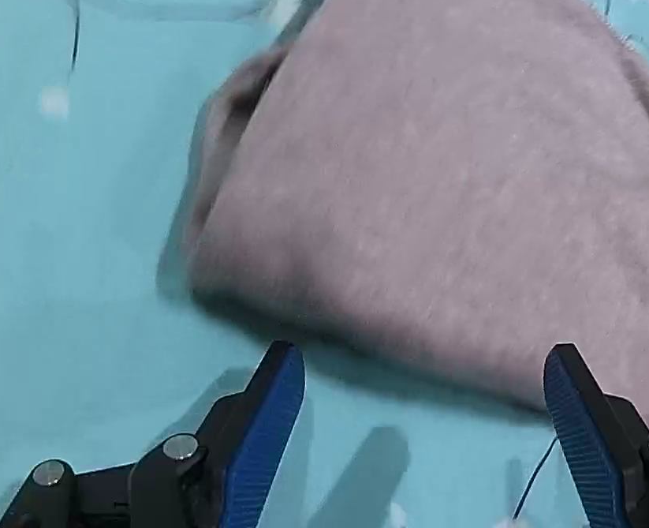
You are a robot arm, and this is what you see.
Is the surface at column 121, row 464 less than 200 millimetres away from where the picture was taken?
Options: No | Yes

Yes

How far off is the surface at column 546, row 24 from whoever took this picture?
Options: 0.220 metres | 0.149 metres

0.220 metres

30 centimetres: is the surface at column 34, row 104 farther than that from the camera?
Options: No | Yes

No

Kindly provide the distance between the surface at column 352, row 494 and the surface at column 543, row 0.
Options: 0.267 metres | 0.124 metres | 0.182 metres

0.267 metres

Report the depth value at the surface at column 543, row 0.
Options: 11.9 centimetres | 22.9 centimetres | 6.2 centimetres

22.9 centimetres

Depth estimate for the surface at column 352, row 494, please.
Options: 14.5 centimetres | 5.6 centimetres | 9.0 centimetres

14.5 centimetres

